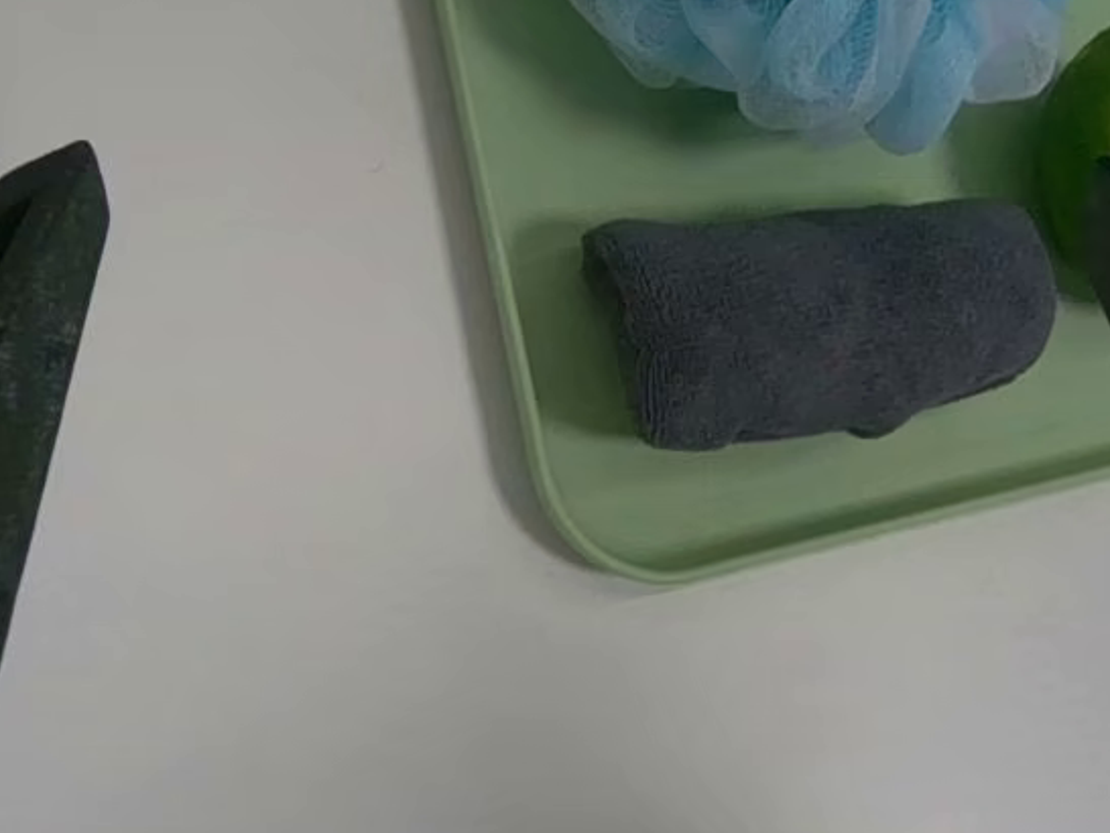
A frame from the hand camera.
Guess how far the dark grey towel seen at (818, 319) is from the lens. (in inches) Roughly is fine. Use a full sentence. The range from the camera to the dark grey towel seen at (818, 319) is 12 in.
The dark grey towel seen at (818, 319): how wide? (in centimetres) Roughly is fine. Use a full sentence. The true width of the dark grey towel seen at (818, 319) is 6 cm.
